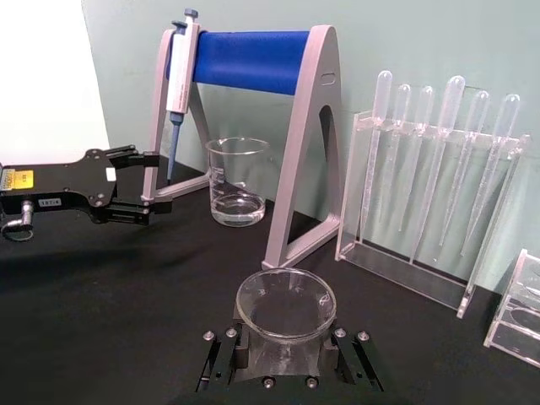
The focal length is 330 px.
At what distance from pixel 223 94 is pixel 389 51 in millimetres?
313

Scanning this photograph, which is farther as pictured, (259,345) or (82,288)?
(82,288)

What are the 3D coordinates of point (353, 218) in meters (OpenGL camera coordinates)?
(0.108, -0.020, -0.424)

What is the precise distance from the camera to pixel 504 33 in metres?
0.306

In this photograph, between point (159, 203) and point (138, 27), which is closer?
point (159, 203)

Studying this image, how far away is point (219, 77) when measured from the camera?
43.6 cm

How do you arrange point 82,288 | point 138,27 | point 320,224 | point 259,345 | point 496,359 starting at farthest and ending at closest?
1. point 138,27
2. point 320,224
3. point 82,288
4. point 496,359
5. point 259,345

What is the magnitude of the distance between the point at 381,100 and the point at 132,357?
1.146 ft

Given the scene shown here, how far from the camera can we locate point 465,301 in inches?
13.14

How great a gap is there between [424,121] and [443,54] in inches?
3.14

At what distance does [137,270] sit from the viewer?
0.404 meters

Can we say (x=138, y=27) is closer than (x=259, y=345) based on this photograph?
No

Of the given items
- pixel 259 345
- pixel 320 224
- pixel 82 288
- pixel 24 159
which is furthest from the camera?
pixel 24 159

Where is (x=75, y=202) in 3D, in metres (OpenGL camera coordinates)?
(-0.186, 0.000, -0.318)

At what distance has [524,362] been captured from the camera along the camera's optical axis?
29.2 centimetres

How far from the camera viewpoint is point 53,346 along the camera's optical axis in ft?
0.993

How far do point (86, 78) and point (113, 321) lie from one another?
0.832 metres

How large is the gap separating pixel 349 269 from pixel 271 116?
27.6cm

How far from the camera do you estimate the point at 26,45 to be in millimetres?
806

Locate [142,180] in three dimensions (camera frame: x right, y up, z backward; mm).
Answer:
(-250, 43, -660)

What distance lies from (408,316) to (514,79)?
0.252 meters

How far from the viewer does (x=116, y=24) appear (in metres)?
0.777

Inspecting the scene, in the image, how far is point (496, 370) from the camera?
0.286m
